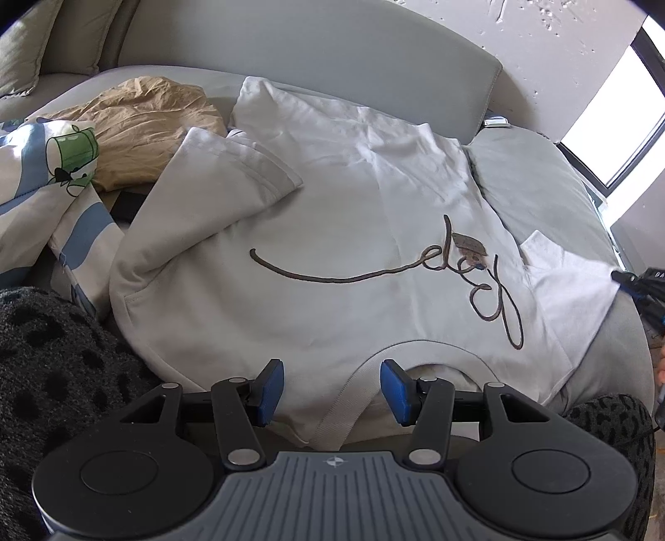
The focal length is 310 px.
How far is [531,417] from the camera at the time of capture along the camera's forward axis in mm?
70

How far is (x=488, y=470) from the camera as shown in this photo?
50mm

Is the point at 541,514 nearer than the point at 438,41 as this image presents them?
Yes

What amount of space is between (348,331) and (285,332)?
0.134 feet

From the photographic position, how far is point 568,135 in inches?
28.14

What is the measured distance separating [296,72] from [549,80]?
0.676 metres

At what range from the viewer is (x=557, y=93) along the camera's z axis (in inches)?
21.86

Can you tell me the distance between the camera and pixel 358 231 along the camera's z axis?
0.276 meters

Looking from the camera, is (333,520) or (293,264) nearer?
(333,520)

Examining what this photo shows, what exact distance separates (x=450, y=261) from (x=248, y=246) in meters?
0.194

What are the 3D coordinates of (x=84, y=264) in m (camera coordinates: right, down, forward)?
(-0.153, -0.014, 0.138)

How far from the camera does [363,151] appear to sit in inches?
15.61

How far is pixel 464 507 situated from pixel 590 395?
0.376 m

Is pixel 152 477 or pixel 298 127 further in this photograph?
pixel 298 127

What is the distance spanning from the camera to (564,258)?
35.1cm

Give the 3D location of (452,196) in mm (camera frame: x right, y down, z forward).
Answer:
(164, -130, 400)

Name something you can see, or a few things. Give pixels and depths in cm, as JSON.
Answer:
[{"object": "grey sofa", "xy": [299, 46], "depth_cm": 48.1}, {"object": "white sweatshirt", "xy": [353, 233], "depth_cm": 27.1}]

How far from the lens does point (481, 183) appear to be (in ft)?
1.612
